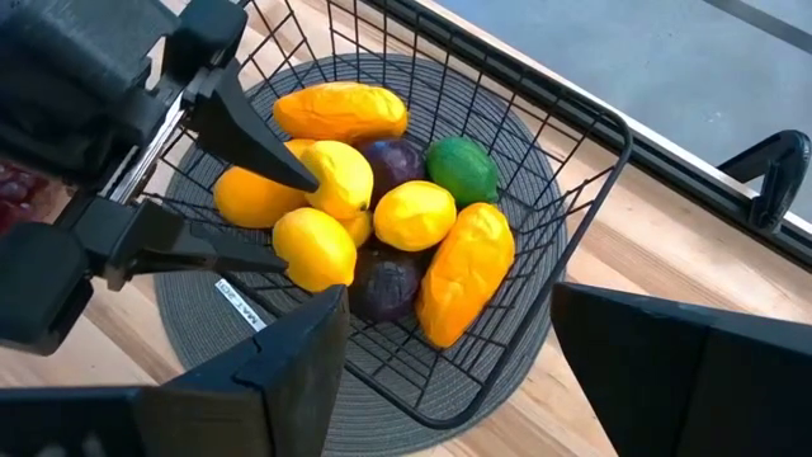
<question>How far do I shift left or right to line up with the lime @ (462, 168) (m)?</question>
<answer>Right: 0.029 m.</answer>
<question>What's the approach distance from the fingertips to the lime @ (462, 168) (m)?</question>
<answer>About 0.239 m.</answer>
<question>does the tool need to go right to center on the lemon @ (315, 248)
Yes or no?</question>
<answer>No.</answer>
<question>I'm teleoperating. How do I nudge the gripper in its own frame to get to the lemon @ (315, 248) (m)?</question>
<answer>Left: 0.078 m, down: 0.055 m, forward: 0.164 m.</answer>
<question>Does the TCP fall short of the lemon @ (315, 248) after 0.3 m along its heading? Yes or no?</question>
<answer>No.</answer>
